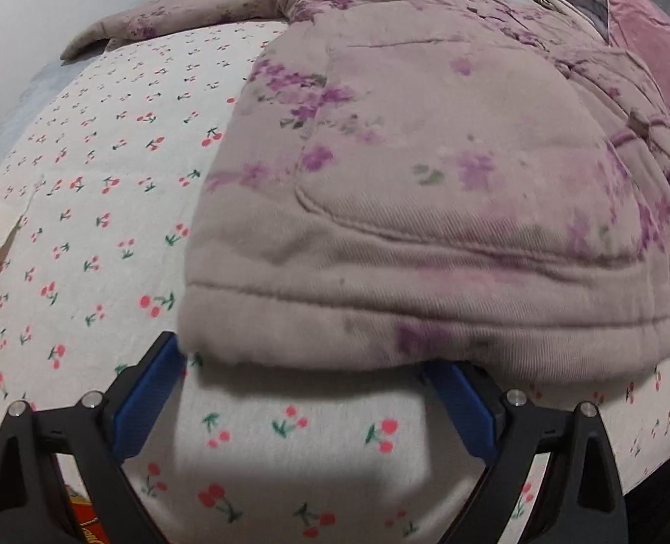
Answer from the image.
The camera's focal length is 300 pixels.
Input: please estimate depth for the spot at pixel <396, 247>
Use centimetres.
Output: 9.0 cm
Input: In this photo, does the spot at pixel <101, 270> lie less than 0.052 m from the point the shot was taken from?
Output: no
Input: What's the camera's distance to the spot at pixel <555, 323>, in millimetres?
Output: 76 mm
